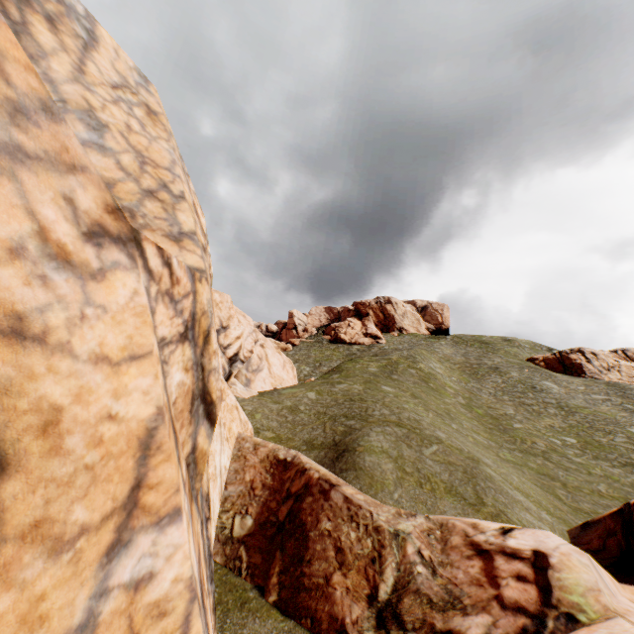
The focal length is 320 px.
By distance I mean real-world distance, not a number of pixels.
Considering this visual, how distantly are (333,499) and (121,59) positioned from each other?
12.6 meters

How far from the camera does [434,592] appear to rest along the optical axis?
7289mm

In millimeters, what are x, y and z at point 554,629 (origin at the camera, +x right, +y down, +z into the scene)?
(4534, 5973, 6059)

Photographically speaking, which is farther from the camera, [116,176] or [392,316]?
[392,316]

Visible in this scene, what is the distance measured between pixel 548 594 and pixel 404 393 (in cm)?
1966

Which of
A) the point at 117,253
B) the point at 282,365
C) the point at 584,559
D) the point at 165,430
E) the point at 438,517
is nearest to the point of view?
the point at 117,253

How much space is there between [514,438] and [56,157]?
29.3 m

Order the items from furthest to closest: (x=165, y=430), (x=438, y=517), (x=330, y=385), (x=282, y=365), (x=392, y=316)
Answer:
(x=392, y=316) > (x=282, y=365) > (x=330, y=385) > (x=438, y=517) > (x=165, y=430)

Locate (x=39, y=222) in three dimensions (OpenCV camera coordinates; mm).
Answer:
(-2655, -904, 3029)

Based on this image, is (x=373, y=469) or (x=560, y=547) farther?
(x=373, y=469)

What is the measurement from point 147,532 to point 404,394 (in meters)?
23.8

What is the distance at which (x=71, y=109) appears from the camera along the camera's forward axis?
5402 mm

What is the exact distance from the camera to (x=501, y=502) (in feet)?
40.2

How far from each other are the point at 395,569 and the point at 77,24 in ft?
45.5

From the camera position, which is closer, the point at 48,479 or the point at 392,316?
the point at 48,479

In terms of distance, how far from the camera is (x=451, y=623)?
662cm

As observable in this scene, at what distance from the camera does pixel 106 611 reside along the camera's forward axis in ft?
10.8

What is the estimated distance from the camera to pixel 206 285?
262 inches

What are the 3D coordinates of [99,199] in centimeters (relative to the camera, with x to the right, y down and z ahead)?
(-259, -140, 377)

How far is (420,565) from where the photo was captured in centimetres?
791

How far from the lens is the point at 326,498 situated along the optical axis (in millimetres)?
9820

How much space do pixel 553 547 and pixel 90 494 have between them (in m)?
9.81

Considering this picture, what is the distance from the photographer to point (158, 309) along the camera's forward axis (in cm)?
491
